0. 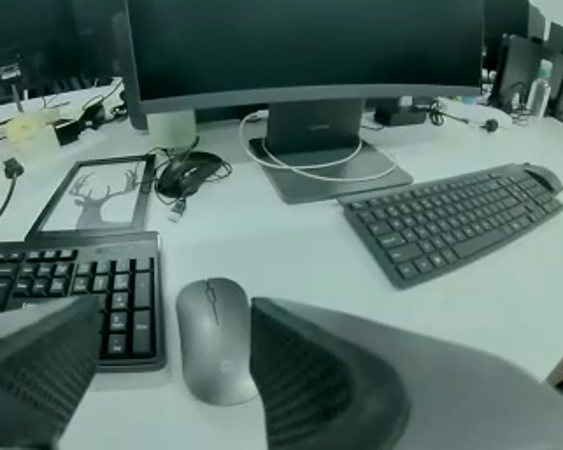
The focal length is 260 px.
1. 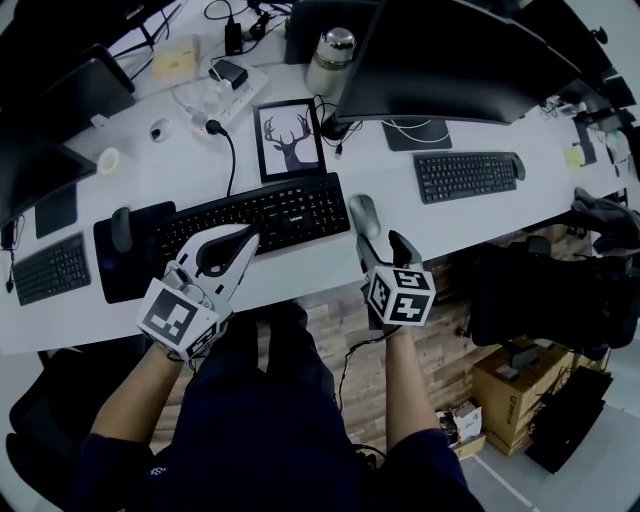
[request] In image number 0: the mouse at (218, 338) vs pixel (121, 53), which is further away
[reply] Pixel (121, 53)
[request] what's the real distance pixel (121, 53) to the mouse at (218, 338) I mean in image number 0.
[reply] About 0.477 metres
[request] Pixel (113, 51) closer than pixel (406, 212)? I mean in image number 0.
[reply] No
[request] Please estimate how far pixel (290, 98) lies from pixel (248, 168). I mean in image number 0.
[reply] About 0.144 metres
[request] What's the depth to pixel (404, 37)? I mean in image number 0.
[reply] About 0.308 metres
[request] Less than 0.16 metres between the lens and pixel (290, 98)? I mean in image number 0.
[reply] No
